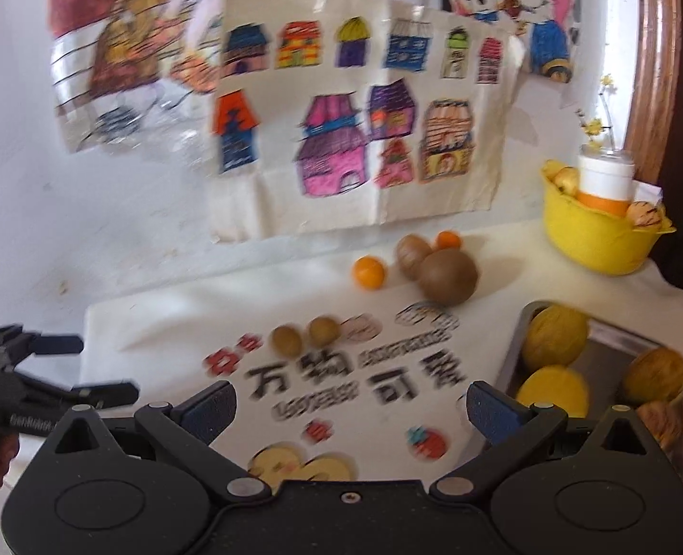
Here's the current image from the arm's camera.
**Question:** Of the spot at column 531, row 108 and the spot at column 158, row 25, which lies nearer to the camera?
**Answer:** The spot at column 158, row 25.

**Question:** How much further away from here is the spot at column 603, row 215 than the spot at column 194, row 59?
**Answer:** Approx. 6.1 centimetres.

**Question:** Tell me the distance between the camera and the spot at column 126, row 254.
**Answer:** Approx. 34.6 centimetres.

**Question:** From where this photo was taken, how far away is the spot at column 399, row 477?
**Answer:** Approx. 20.9 centimetres.

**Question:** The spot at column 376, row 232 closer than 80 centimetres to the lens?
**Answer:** Yes.

